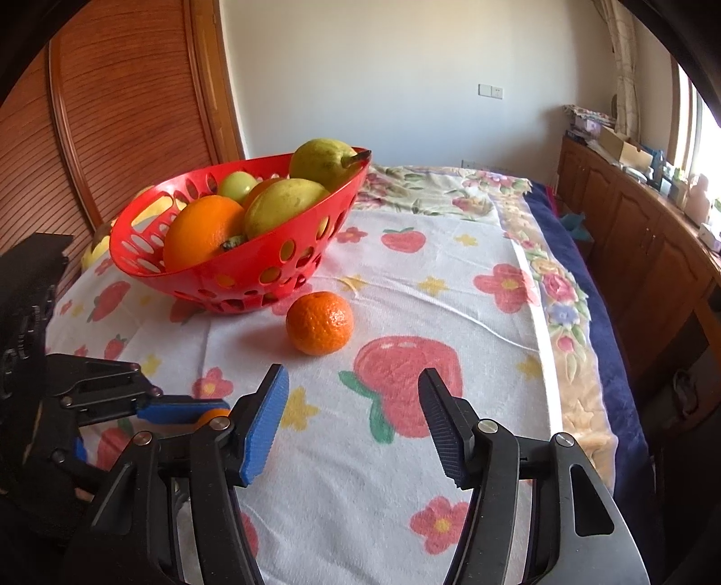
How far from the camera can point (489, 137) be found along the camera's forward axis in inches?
60.04

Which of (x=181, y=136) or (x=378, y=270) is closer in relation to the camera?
(x=378, y=270)

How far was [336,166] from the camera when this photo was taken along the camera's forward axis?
0.616 feet

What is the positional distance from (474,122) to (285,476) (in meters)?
2.08

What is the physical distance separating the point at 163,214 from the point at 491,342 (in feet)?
1.12

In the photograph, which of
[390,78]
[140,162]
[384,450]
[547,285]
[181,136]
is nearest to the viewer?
[384,450]

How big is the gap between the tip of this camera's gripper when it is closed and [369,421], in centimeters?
4.6

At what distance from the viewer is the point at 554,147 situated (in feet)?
4.51

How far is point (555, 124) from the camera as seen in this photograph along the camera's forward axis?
125.3 cm

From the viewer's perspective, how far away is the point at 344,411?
160 mm

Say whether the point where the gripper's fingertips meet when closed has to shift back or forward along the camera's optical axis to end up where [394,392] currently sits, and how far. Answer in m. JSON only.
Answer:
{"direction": "forward", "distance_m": 0.038}

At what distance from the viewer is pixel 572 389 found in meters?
0.38

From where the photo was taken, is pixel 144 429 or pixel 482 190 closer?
pixel 144 429

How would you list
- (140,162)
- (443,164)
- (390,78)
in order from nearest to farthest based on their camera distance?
(140,162) < (390,78) < (443,164)

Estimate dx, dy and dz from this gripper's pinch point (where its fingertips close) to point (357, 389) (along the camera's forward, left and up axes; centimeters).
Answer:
(4.2, -0.1, -2.2)

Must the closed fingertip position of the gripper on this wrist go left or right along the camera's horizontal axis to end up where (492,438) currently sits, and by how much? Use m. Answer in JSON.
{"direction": "right", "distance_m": 0.039}

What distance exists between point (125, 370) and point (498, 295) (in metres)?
0.29

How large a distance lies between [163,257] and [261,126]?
88.12 inches

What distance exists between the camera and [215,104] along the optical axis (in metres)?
1.53

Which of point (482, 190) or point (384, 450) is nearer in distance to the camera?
point (384, 450)

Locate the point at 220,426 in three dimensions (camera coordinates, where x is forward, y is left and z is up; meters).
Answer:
(0.070, 0.040, -0.039)

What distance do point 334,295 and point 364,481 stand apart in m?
0.12

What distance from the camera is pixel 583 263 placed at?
68.0 centimetres

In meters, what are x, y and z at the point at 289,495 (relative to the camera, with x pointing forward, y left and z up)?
(0.122, 0.035, -0.109)

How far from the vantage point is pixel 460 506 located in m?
0.11

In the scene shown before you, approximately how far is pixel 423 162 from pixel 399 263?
1.89 meters

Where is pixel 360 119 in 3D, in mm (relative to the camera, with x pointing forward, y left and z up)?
(1688, -54, 1283)
